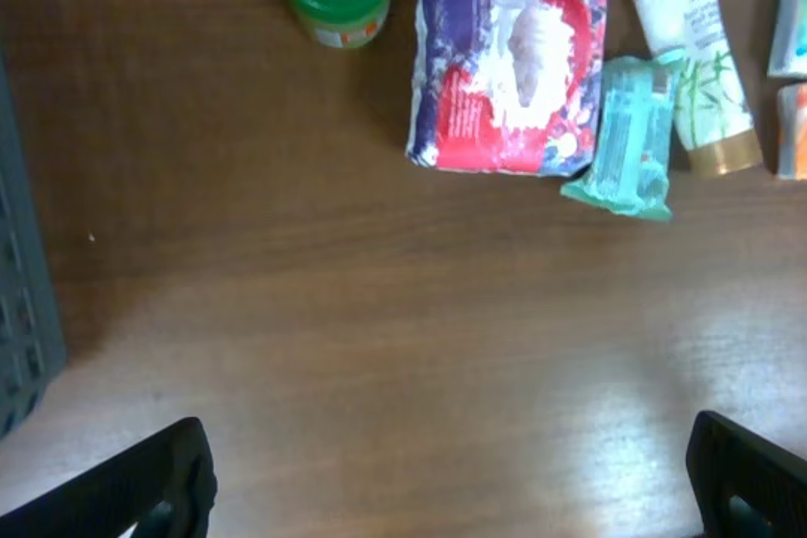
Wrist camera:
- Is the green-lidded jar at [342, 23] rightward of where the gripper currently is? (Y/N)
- N
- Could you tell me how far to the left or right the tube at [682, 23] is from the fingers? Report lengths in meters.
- right by 0.167 meters
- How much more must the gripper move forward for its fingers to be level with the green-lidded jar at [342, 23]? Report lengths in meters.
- 0.254 meters
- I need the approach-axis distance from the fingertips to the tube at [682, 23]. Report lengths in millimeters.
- 325 millimeters
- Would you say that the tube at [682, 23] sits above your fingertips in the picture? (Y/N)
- Y
